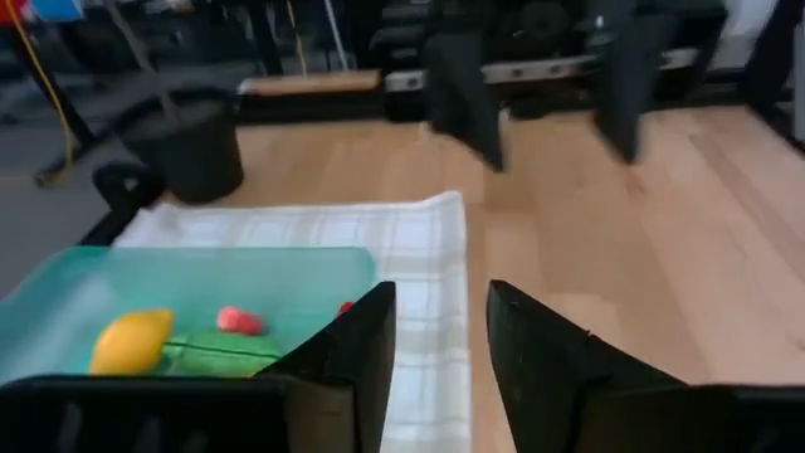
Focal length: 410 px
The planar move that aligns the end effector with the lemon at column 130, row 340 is 20.0 cm to the left and 11.0 cm down.
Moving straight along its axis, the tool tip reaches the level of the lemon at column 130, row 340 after 13.8 cm.
